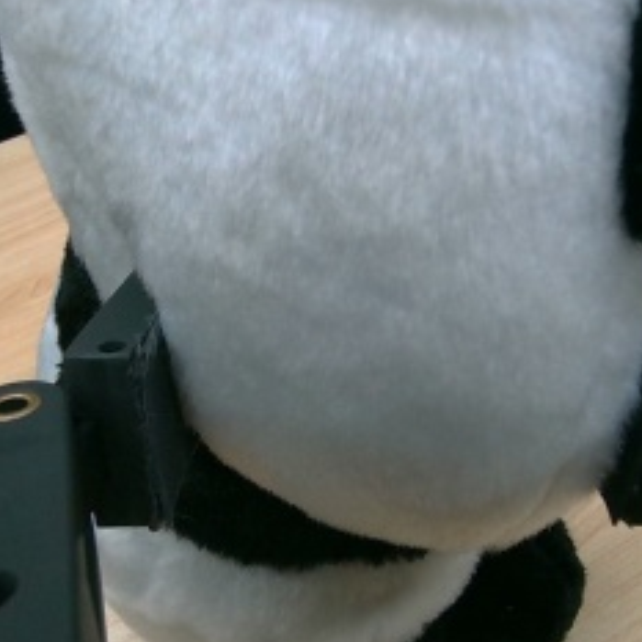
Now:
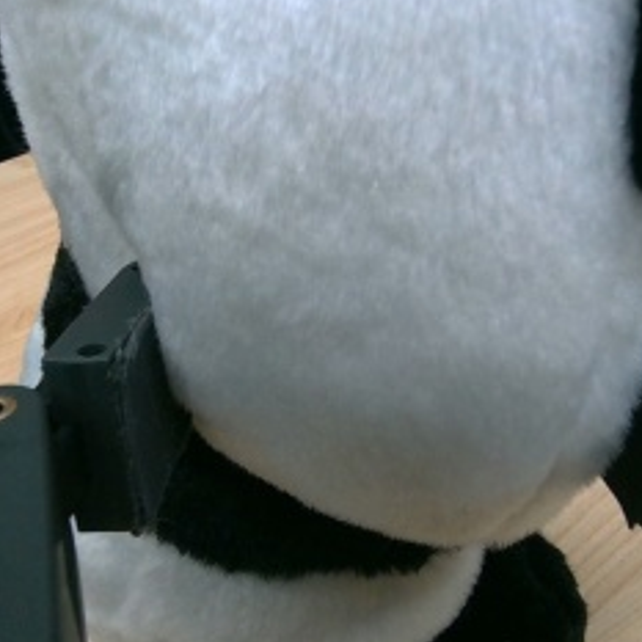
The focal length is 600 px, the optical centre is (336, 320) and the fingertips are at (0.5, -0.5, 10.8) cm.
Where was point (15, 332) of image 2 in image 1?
[31, 298]
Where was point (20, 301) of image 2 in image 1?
[36, 270]
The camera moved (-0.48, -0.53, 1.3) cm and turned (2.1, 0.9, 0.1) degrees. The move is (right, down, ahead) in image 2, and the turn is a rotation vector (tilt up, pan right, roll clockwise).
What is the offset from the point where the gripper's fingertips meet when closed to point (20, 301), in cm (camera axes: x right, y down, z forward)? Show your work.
Same point in image 1: (36, 270)
Lens distortion: small
Without the rotation = (36, 270) rotated by (-2.1, -0.9, -0.1) degrees = (25, 292)
Shift in y = 292 − 301 = -9 px, too small to triangulate
Depth ≈ 30.0 cm
Right of the camera = (x − centre x) × depth ÷ focal length = (20 − 336) × 30.0 ÷ 600 = -15.8 cm
Down from the camera = (y − centre y) × depth ÷ focal length = (301 − 320) × 30.0 ÷ 600 = -0.9 cm
From the fingertips = (right, down, depth) − fingertips = (-15.8, -0.9, 30.0) − (0.5, -0.5, 10.8) = (-16.3, -0.4, 19.2) cm
Between the fingers? no
